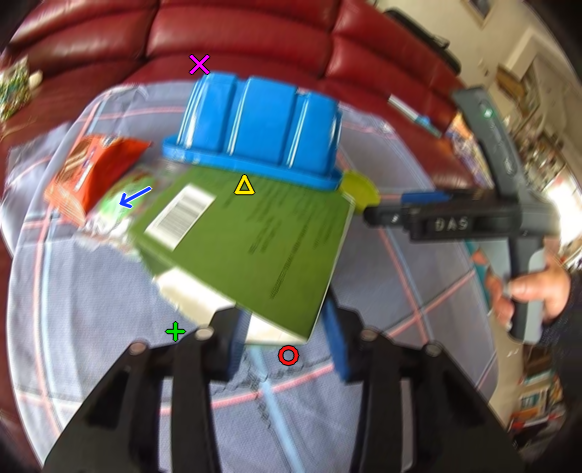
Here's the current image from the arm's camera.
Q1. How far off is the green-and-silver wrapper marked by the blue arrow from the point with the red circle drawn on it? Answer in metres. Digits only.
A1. 0.155

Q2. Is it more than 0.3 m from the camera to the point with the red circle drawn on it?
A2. No

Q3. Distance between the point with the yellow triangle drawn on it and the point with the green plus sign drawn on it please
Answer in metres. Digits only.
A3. 0.102

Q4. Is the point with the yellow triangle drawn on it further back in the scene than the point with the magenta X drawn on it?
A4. No

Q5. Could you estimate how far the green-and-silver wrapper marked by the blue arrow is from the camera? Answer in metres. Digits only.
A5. 0.122

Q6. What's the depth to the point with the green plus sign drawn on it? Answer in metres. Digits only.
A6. 0.122

